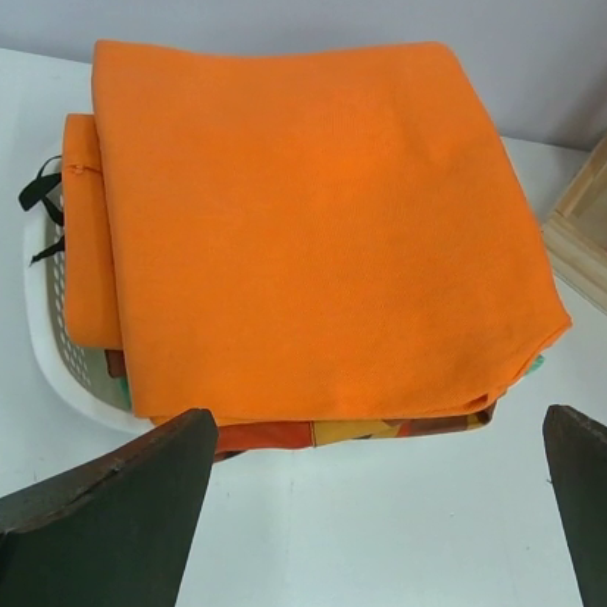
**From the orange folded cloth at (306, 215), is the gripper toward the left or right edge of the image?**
right

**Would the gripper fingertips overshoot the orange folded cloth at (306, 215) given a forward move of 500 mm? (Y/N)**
Y

